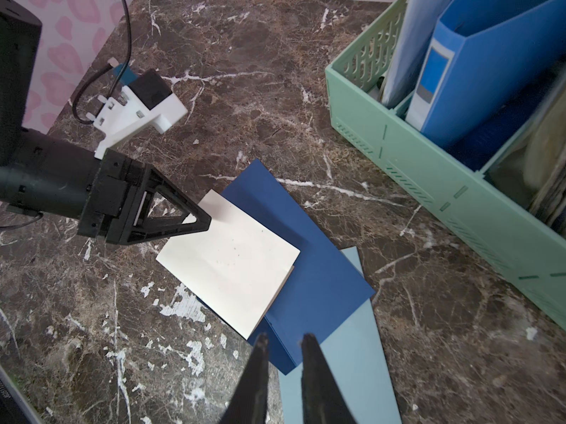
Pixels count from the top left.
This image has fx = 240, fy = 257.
Is the gap between the fingertips and the paper @ (232, 262) smaller than 9 cm?
Answer: No.
Horizontal alignment with the mint-green perforated plastic file rack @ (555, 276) requires moving which way, left or right?
Answer: Right.
After going 15 cm forward, am I still short of the mint-green perforated plastic file rack?
Answer: No.
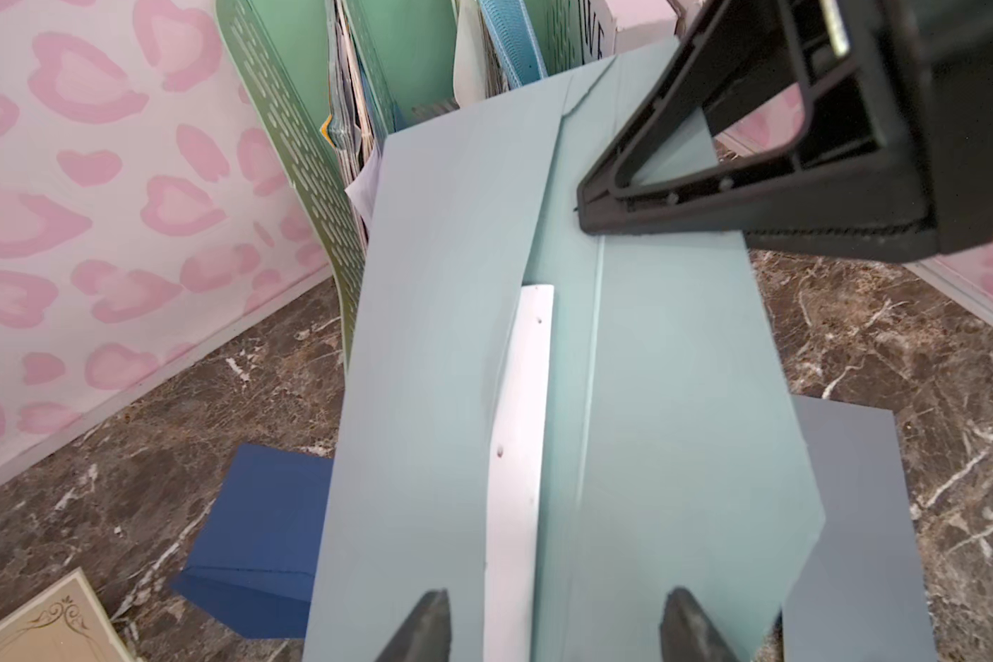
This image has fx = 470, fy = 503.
Is the gap between the fingertips and the dark blue paper envelope @ (246, 577) smaller than 20 cm?
Answer: No.
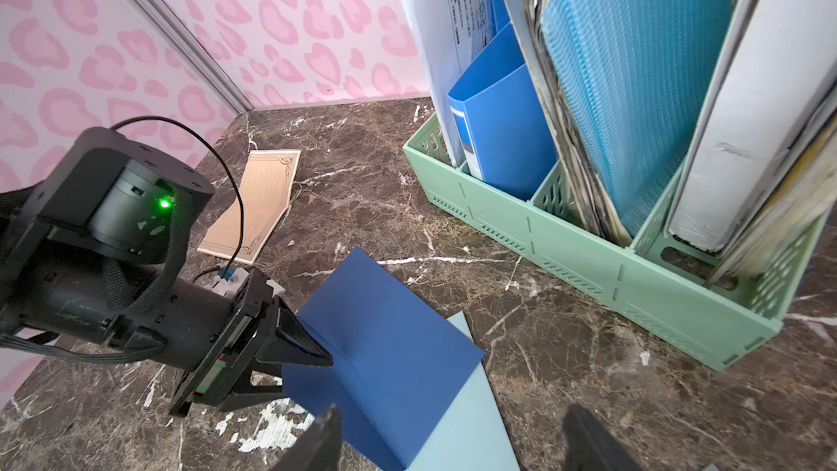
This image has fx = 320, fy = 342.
Is the gap between the fingertips and the mint-green perforated plastic file rack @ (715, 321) smaller than 14 cm?
Answer: No.
